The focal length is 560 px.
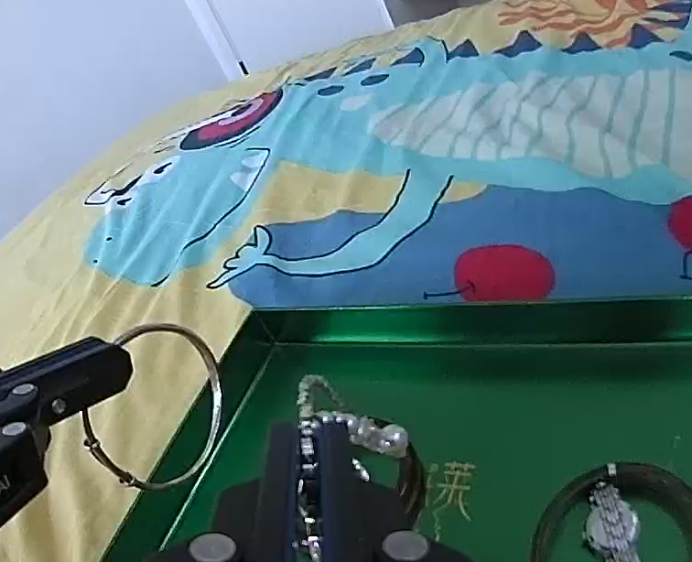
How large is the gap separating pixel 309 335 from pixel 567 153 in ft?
0.776

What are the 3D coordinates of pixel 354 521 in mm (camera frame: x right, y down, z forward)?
(2, 40, 88)

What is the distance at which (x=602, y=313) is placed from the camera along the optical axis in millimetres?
257

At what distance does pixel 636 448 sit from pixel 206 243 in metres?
0.430

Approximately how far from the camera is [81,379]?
0.570ft

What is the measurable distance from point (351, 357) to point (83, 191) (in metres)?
0.796

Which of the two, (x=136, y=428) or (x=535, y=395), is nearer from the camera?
(x=535, y=395)

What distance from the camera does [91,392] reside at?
0.178 m

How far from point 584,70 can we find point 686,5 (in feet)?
0.826

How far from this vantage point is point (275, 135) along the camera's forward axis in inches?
27.23

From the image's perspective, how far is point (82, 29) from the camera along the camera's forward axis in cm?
186.9

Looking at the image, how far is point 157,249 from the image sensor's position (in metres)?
0.569

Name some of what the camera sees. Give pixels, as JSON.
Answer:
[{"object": "thin metal bangle", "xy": [170, 405]}]

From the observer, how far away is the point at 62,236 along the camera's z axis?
0.771 m

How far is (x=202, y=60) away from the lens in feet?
7.846

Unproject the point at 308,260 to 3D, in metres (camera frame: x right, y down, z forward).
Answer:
(-0.029, -0.016, 0.437)

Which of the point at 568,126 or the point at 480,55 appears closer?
the point at 568,126

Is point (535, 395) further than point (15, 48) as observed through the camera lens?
No
